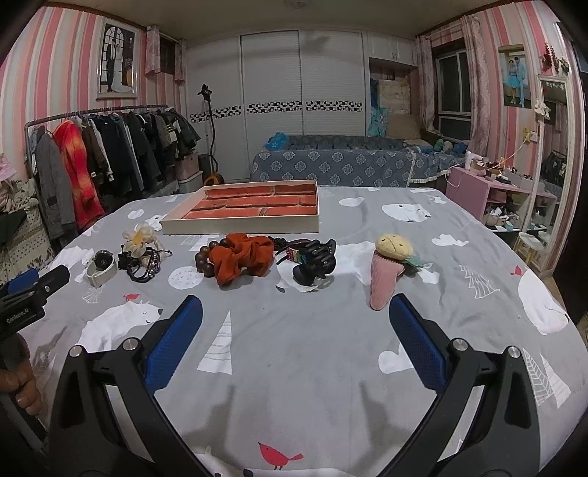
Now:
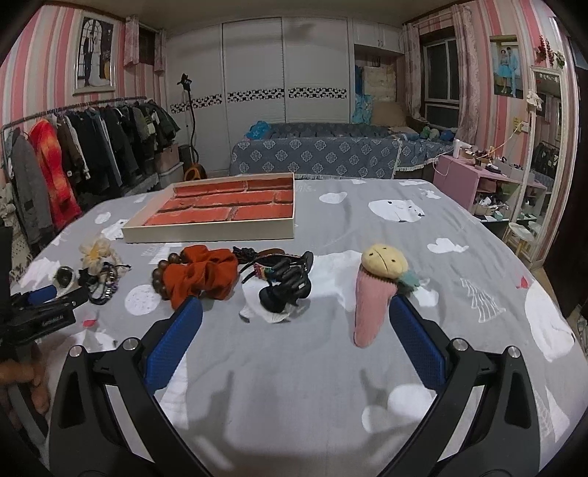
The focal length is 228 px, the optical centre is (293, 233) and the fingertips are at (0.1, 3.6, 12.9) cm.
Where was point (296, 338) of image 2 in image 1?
[323, 302]
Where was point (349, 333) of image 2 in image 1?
[366, 300]
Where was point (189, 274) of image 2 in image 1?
[236, 251]
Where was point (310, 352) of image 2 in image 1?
[335, 312]
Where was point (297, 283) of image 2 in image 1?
[326, 257]
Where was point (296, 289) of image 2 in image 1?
[324, 262]
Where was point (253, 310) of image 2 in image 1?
[287, 283]
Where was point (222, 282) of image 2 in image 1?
[262, 260]
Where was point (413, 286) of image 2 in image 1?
[418, 266]
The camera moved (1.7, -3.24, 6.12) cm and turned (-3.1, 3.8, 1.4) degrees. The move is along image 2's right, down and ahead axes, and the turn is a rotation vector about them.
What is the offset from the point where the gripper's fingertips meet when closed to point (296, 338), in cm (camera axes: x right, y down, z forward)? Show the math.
In image 1: (323, 302)
Lens distortion: too large to triangulate
Depth by eye: about 19.5 cm
Right of the camera: about 0.2 cm
Down from the camera: about 9.7 cm
Offset = (right, down, depth) - fingertips = (0.2, 9.7, 19.5) - (0.1, 3.6, 12.9) = (0.1, 6.1, 6.6) cm
Between the fingers? no
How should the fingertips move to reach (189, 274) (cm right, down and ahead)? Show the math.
In image 1: (236, 251)
Lens distortion: too large to triangulate
Depth by eye: about 21.2 cm
Right of the camera: about -10.7 cm
Down from the camera: about 4.2 cm
Offset = (right, down, depth) - fingertips = (-10.7, 4.2, 21.2) - (0.1, 3.6, 12.9) = (-10.8, 0.6, 8.3) cm
Between the fingers? no
